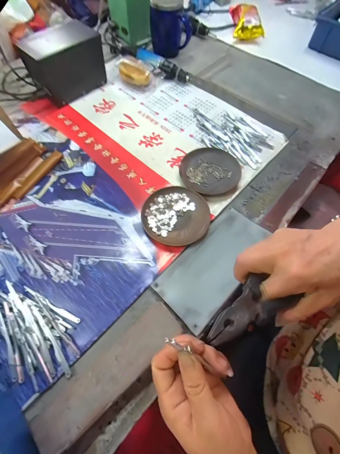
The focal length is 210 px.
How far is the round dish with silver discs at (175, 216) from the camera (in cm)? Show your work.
Edge pixels: (141, 216), (210, 216)
True size ≈ 12.1 cm
Apparent size = 210 − 141 = 69 px
Depth = focal length × true size / apparent size = 210 × 12.1 / 69 = 36.8 cm
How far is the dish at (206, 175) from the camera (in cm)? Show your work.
Edge pixels: (178, 171), (241, 171)
True size ≈ 12.3 cm
Apparent size = 241 − 178 = 63 px
Depth = focal length × true size / apparent size = 210 × 12.3 / 63 = 41.0 cm
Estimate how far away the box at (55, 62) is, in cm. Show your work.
Edge pixels: (29, 74), (100, 36)
True size ≈ 19.0 cm
Apparent size = √((100 − 29)² + (74 − 36)²) = 81 px
Depth = focal length × true size / apparent size = 210 × 19.0 / 81 = 49.3 cm
